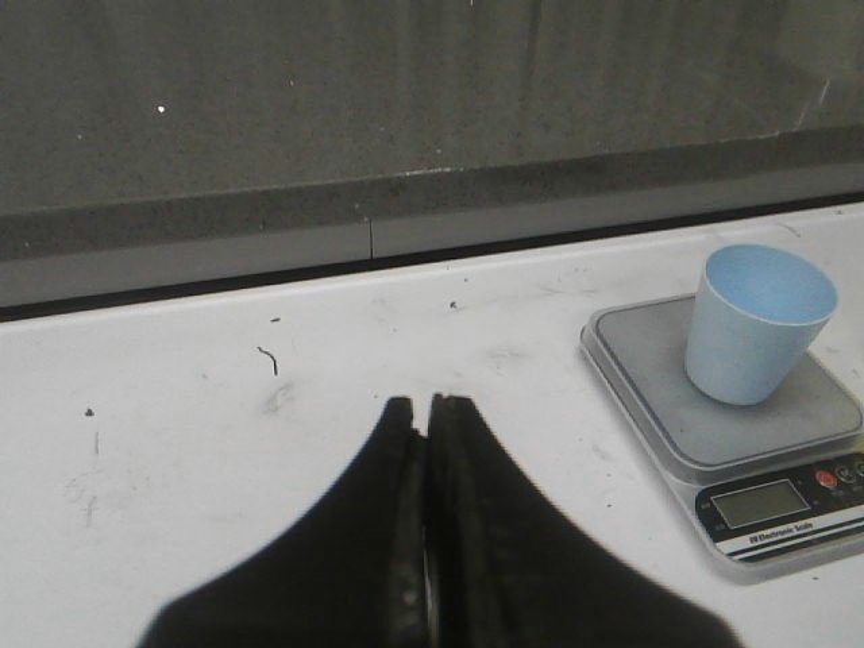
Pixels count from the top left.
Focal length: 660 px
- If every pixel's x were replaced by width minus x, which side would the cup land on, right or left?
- Left.
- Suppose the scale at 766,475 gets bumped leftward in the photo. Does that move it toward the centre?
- Yes.
